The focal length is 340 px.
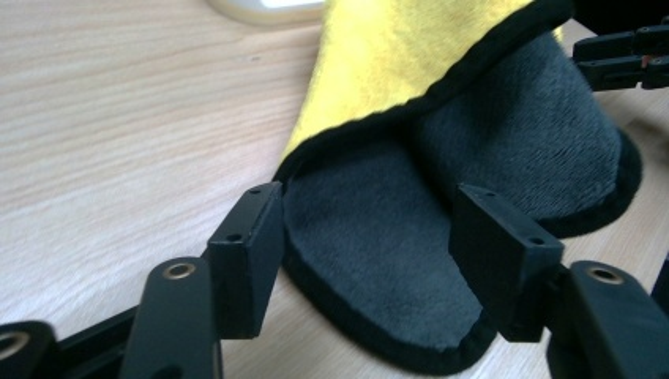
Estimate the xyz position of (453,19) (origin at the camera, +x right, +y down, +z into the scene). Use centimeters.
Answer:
(5.2, -7.5, 14.9)

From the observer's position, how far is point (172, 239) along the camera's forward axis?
0.13 metres

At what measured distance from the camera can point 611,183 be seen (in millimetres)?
131

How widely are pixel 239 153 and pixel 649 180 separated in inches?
12.36

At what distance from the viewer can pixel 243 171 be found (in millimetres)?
163

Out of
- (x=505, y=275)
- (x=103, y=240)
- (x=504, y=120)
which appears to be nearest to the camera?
(x=505, y=275)

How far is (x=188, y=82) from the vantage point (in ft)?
0.61

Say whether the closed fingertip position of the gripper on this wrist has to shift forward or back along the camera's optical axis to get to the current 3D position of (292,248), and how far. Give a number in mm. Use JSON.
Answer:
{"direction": "forward", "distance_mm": 31}

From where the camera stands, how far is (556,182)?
13.8 cm

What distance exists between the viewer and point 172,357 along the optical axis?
0.05 metres

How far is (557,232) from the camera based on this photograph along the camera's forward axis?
141 mm

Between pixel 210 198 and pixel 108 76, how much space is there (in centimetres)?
8.9

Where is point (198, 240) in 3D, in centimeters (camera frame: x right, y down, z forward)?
(-5.5, 2.0, 13.7)

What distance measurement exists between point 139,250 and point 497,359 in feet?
0.50

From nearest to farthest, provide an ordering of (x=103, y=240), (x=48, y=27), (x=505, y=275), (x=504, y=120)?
(x=505, y=275), (x=103, y=240), (x=504, y=120), (x=48, y=27)

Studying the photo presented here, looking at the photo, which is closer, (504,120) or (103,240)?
(103,240)

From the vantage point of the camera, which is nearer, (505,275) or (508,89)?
(505,275)

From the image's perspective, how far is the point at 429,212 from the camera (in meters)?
0.17

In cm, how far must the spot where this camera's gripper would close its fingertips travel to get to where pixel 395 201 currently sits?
6.3

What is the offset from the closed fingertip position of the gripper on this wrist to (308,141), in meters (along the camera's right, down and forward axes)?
(-0.021, -0.029, 0.037)

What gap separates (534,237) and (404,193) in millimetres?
105

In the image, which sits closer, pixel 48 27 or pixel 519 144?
pixel 519 144

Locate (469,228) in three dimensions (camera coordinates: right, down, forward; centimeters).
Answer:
(3.6, 1.0, 9.1)

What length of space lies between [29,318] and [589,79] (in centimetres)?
35.6

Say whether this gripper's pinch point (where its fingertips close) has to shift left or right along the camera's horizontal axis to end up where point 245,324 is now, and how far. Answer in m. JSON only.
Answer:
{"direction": "left", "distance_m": 0.029}

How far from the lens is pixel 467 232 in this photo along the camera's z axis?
9.2cm

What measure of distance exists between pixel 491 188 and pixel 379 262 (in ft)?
0.20
